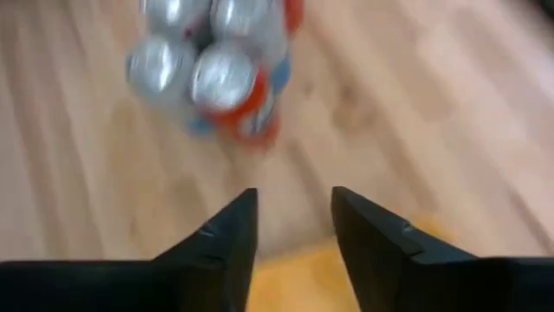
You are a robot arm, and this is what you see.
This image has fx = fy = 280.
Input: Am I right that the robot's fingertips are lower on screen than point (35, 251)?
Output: no
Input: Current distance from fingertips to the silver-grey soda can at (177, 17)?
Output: about 21.3 centimeters
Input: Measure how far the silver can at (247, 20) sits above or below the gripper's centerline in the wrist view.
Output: 7.7 centimeters up
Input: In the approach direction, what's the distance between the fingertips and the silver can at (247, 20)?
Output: about 15.4 centimeters
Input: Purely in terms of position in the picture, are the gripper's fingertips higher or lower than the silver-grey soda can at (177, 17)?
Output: lower
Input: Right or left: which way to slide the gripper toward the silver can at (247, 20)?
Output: left
